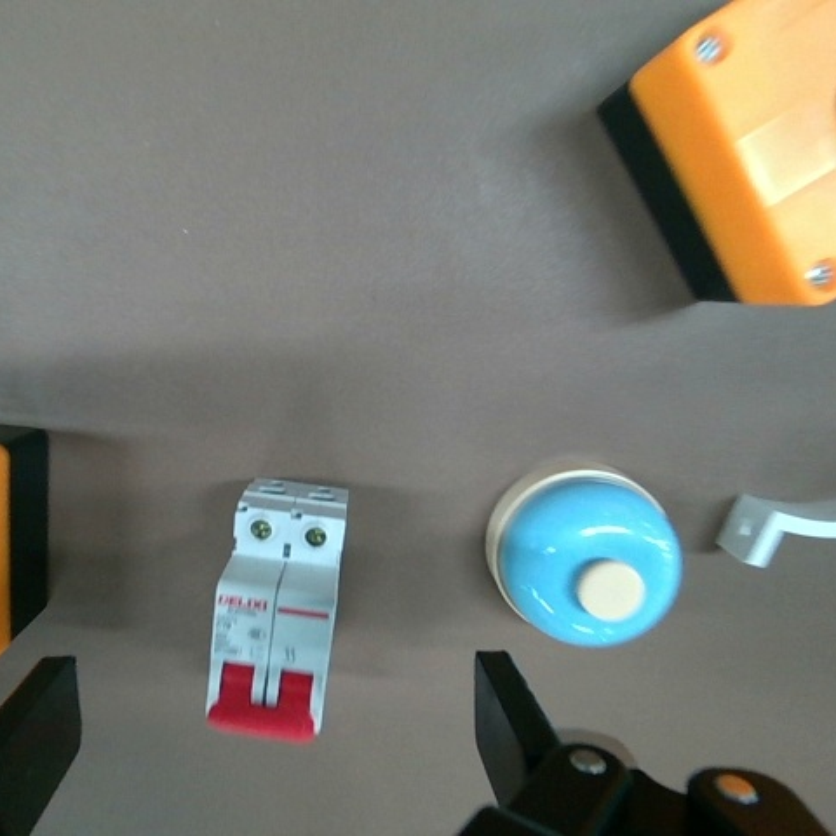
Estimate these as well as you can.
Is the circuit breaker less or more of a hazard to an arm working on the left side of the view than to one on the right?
More.
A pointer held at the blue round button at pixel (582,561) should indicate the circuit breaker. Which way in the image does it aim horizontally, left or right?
Left.
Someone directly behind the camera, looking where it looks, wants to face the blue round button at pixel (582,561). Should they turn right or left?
Right.
